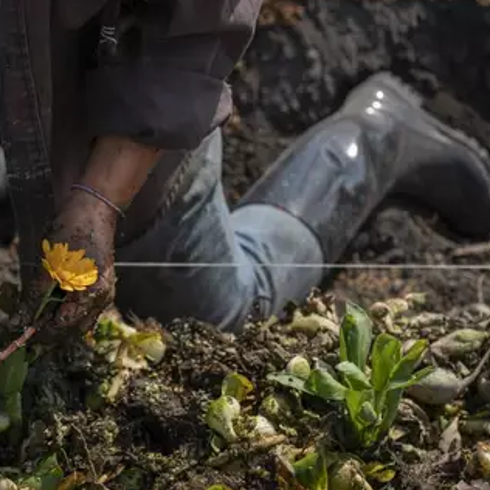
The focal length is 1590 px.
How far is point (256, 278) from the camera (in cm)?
187.3
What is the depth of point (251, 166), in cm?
216.8
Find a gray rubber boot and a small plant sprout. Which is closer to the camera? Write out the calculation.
Gray rubber boot: at (382, 169), depth ≈ 207.7 cm
Small plant sprout: at (365, 377), depth ≈ 139.5 cm
Depths: 139.5 < 207.7
Closer to the camera: small plant sprout
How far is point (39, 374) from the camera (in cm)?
143.2
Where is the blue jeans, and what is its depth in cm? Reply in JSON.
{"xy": [157, 259], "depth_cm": 176.3}
